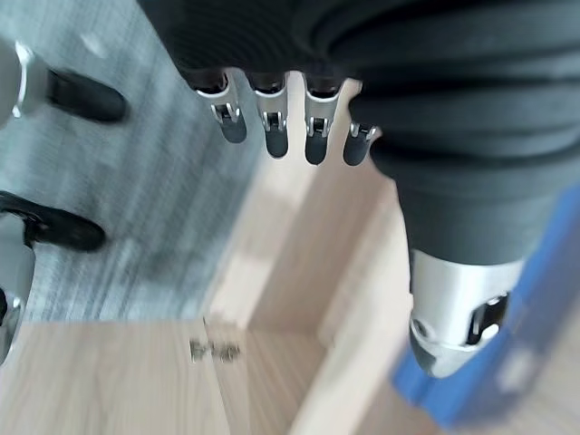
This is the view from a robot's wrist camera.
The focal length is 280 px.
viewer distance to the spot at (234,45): 6.6 centimeters.
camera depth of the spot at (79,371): 43.7 centimeters.
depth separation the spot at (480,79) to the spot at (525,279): 26.2 centimeters.
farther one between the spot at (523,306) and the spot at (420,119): The spot at (523,306).
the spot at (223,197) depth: 61.5 centimeters.
